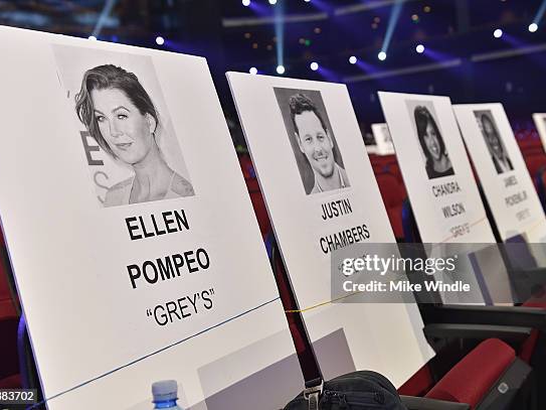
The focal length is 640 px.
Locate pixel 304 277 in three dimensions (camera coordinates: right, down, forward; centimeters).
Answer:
(8, 18, 159)

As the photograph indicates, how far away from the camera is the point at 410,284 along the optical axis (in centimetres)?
213

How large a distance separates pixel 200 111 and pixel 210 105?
0.05 m

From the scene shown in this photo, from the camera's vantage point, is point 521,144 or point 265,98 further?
point 521,144

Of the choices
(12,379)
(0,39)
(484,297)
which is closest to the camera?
(0,39)

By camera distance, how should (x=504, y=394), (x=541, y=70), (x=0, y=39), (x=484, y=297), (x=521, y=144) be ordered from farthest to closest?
(x=541, y=70), (x=521, y=144), (x=484, y=297), (x=504, y=394), (x=0, y=39)

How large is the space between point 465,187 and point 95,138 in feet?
7.11

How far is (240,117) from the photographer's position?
62.3 inches

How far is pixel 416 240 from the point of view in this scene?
2412 millimetres

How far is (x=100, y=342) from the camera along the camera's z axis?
106cm

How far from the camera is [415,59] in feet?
57.9

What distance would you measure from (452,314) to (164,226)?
1275 mm

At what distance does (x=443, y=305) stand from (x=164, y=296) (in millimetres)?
1274

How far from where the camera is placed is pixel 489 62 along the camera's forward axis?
1710cm

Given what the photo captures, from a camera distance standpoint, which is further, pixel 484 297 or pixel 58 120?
pixel 484 297

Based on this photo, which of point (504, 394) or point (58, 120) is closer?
point (58, 120)

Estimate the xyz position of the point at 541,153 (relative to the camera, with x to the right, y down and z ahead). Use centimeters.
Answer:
(254, -49, 606)

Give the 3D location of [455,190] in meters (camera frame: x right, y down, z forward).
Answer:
(0.80, -0.06, 2.80)

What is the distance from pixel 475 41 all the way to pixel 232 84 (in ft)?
52.7

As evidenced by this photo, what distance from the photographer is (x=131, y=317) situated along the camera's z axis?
1.12 metres

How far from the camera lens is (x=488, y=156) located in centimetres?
339

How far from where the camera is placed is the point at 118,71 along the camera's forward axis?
4.19 feet

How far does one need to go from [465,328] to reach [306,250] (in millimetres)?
751
